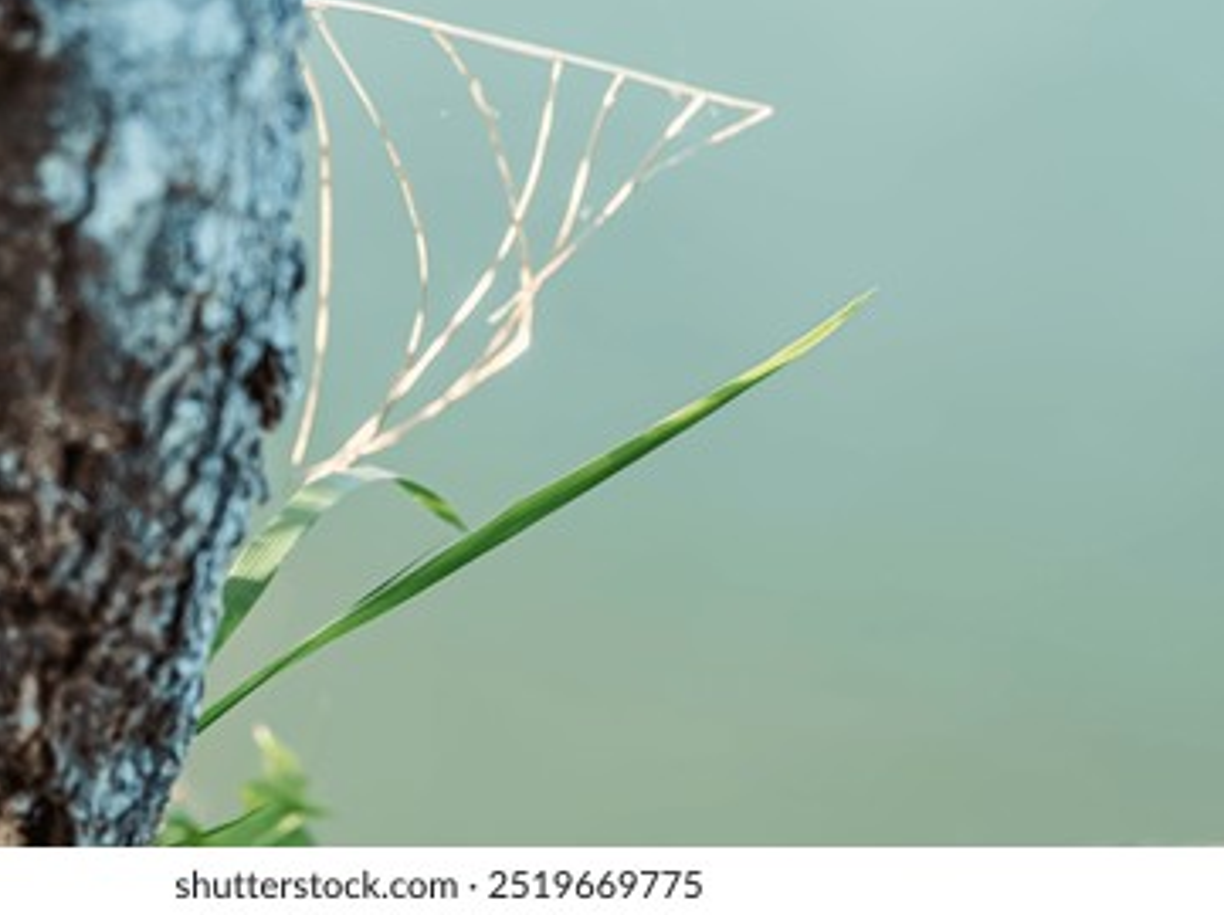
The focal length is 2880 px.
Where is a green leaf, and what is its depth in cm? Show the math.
Pixel: (527, 516)
Edge pixels: (201, 720), (866, 299)
Apparent size = sqrt((866 - 201)**2 + (720 - 299)**2) = 787 px
True size ~ 25.5 cm
Depth = focal length * true size / apparent size = 2880 * 25.5 / 787 = 93.3 cm
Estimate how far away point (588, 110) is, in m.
1.56
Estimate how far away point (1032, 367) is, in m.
1.57
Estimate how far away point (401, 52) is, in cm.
152.4
